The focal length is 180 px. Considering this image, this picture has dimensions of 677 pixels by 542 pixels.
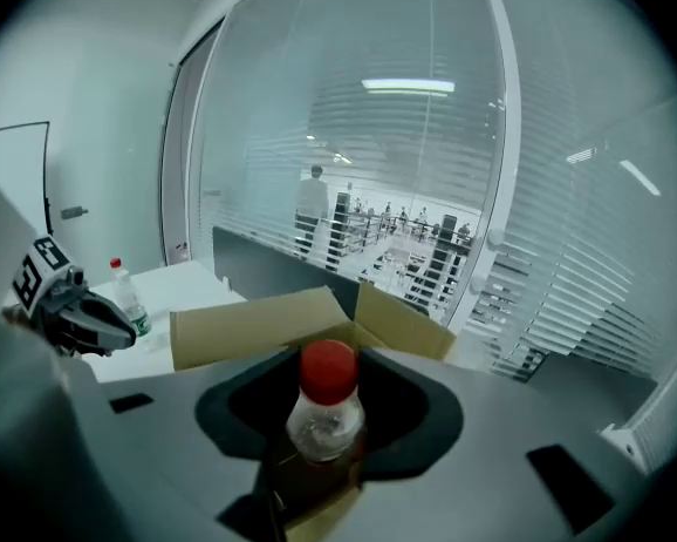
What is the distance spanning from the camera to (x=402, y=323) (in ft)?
0.835

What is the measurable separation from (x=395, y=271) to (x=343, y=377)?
13.89 inches

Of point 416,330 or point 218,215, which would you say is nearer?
point 416,330

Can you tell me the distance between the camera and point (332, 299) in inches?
14.51

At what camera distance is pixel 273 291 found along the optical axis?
54.2 cm

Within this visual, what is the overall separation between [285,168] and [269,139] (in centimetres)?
13.4

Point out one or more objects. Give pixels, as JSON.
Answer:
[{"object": "red-capped bottle", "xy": [327, 408]}]

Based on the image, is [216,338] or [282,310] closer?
[216,338]

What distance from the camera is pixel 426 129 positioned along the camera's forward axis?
28.9 centimetres

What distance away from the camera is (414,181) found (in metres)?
0.340

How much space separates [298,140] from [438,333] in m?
0.573

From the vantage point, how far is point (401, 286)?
0.416m

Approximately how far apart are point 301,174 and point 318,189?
0.252ft

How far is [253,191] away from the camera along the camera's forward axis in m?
0.569

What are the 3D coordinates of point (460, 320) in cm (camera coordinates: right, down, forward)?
(26.4, 10.9, 33.7)

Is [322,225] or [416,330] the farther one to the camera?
[322,225]

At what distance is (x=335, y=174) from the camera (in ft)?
1.372

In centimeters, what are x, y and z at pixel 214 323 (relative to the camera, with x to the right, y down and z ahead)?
(-18.1, 8.0, 22.3)
